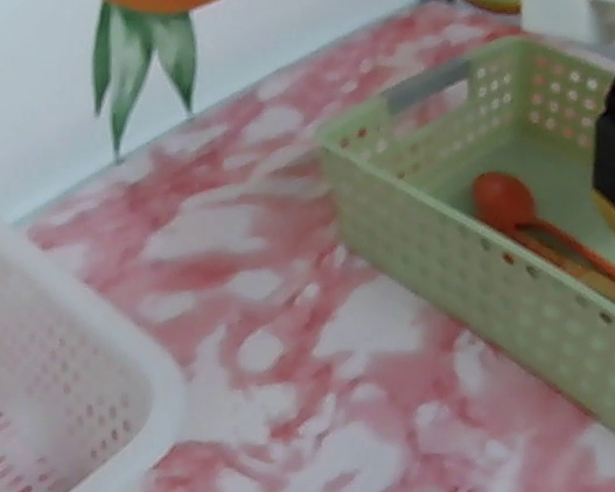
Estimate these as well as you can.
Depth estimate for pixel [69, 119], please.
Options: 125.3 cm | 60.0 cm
60.0 cm
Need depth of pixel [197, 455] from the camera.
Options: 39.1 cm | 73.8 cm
39.1 cm
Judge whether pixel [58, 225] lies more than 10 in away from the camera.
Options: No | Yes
Yes
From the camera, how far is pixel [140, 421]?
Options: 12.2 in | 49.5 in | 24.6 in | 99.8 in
12.2 in
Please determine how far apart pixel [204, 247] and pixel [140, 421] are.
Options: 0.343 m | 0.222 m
0.222 m
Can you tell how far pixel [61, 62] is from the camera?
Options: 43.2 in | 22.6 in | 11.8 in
22.6 in
